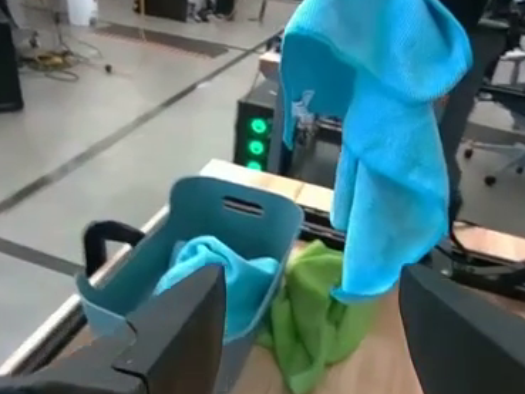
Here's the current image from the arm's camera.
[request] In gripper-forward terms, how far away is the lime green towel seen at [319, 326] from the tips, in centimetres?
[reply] about 35.2 cm
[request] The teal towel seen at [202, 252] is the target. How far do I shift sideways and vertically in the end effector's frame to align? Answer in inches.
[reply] left: 3.8 in, down: 6.8 in
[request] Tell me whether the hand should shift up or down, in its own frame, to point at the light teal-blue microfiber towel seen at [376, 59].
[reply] up
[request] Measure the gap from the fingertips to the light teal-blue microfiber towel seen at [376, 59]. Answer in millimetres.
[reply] about 240 mm
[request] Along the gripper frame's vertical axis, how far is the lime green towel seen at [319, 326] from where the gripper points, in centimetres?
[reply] down: 25.2 cm
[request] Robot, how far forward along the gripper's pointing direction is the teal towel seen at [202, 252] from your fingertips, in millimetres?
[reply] about 381 mm
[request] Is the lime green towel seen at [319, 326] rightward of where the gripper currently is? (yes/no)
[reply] yes
